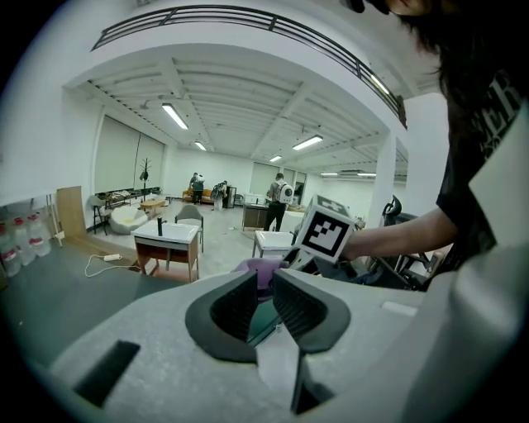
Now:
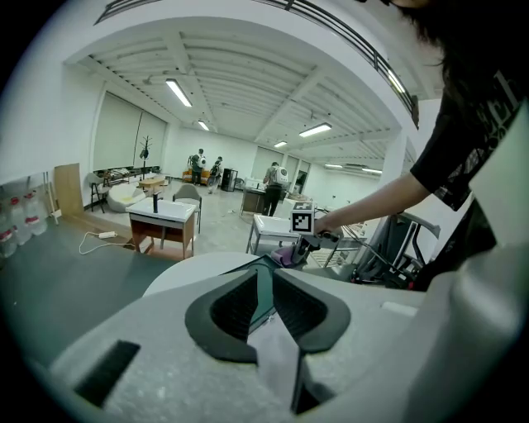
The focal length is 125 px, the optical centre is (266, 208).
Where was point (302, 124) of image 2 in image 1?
[295, 138]
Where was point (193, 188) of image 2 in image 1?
[194, 208]
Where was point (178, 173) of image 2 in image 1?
[177, 193]
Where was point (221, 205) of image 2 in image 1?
[222, 222]
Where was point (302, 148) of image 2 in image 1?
[296, 160]
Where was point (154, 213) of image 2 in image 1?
[159, 236]
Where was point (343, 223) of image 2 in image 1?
moved
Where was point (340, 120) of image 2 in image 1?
[330, 130]
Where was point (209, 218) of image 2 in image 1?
[211, 236]
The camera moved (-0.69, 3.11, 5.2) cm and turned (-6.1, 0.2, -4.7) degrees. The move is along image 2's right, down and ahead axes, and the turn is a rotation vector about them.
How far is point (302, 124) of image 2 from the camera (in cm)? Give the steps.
In image 1: (295, 138)
Lens distortion: too large to triangulate
Depth: about 302.3 cm
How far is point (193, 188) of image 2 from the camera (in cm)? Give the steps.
In image 1: (194, 208)
Lens distortion: too large to triangulate
Depth: about 215.9 cm
